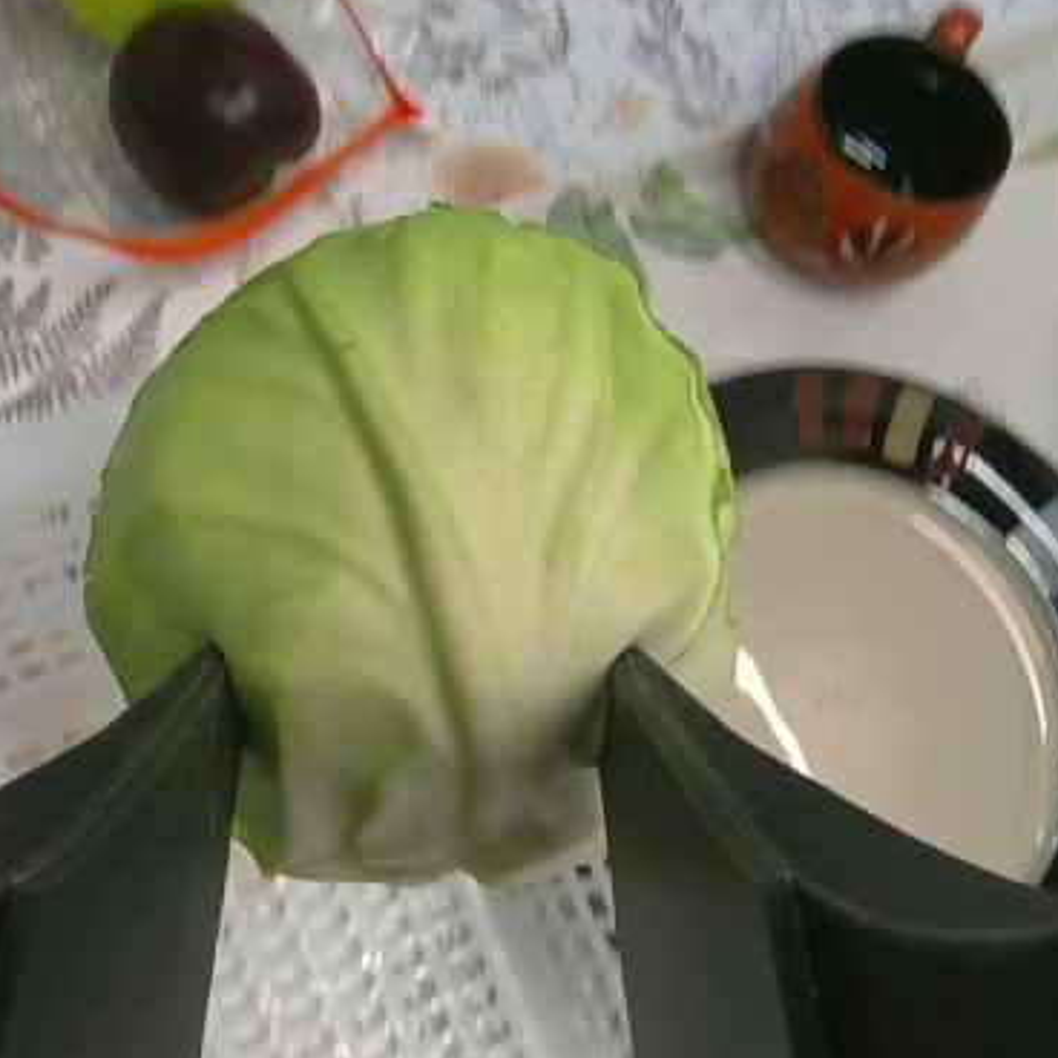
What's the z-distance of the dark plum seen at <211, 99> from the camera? 33.9 cm
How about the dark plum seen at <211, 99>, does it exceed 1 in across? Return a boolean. true
